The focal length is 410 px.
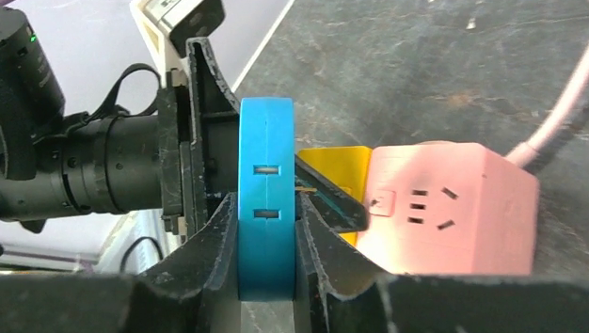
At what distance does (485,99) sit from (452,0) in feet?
0.296

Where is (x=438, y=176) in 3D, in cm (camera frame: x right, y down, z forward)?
(6.3, 0.4, 18.2)

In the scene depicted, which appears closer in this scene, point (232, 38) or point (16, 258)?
point (232, 38)

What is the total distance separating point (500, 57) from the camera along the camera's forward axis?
270mm

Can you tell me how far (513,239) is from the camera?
0.198 metres

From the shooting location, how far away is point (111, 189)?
218 mm

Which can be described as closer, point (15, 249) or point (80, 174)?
point (80, 174)

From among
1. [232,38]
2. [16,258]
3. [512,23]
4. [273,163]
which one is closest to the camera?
[273,163]

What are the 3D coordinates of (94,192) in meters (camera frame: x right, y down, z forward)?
(-0.110, 0.014, 0.218)

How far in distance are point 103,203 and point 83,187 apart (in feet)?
0.045

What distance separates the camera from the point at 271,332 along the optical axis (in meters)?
0.361

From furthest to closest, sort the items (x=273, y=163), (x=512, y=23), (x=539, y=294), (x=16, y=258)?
(x=16, y=258)
(x=512, y=23)
(x=273, y=163)
(x=539, y=294)

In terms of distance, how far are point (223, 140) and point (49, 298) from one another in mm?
164

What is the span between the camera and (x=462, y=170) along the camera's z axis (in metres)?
0.175

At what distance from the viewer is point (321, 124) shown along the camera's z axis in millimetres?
383

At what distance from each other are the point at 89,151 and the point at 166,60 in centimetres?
6.8

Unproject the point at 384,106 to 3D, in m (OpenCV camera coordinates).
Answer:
(0.072, -0.049, 0.332)

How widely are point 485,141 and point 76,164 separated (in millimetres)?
244

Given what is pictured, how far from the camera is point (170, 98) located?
20.8 cm

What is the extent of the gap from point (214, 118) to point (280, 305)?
8.87 inches

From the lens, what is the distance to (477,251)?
0.167 meters

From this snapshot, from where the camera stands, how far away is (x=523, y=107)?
0.251 m
